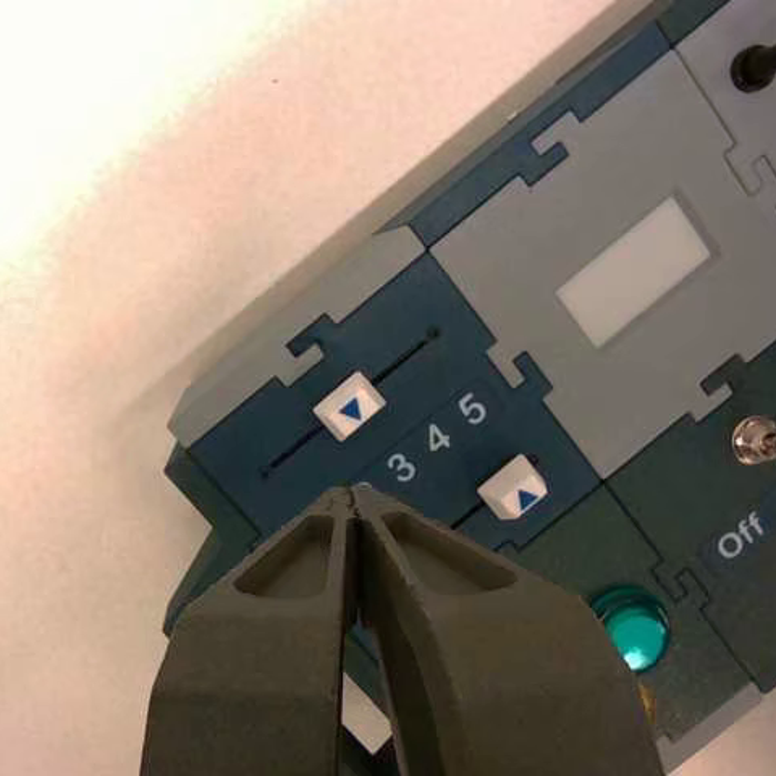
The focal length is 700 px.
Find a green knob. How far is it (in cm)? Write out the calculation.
Pixel: (628, 610)
Edge pixels: (616, 589), (658, 660)
Span in the image = √((658 − 616)² + (660 − 589)²) = 82 px
Real span ≈ 2.7 cm
Depth = focal length × real span ÷ span in the image = 700 × 2.7 ÷ 82 = 23.0 cm
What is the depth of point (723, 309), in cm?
23.0
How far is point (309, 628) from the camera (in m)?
0.08
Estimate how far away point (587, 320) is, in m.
0.23
